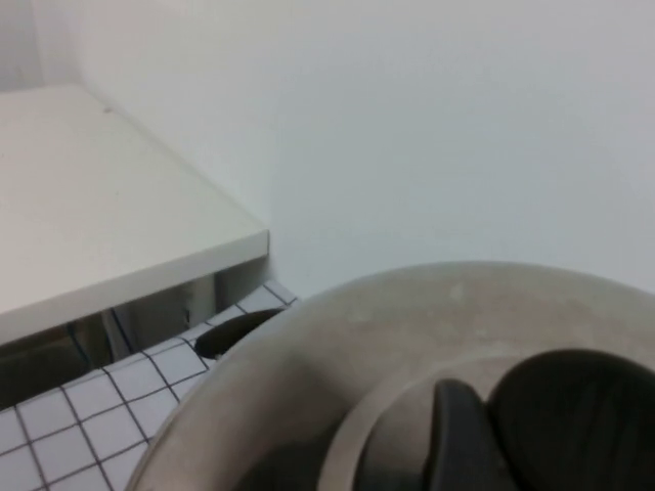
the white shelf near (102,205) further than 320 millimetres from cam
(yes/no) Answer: yes
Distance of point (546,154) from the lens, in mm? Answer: approximately 393 millimetres
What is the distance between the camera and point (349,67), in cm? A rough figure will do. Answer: approximately 51 centimetres
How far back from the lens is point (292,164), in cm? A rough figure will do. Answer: approximately 61 centimetres
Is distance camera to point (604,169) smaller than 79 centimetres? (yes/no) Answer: yes
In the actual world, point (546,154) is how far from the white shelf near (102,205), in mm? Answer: approximately 497 millimetres
